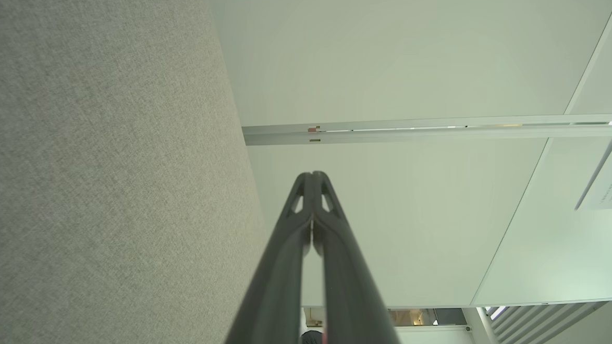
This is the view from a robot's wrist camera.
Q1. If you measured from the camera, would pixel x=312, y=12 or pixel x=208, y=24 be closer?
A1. Pixel x=208, y=24.

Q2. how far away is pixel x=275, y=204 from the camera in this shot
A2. About 95.7 centimeters.

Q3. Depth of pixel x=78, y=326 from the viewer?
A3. About 15.2 centimeters.

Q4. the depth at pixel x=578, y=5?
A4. About 53.1 centimeters.

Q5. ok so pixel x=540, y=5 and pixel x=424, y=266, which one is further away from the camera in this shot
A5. Pixel x=424, y=266.

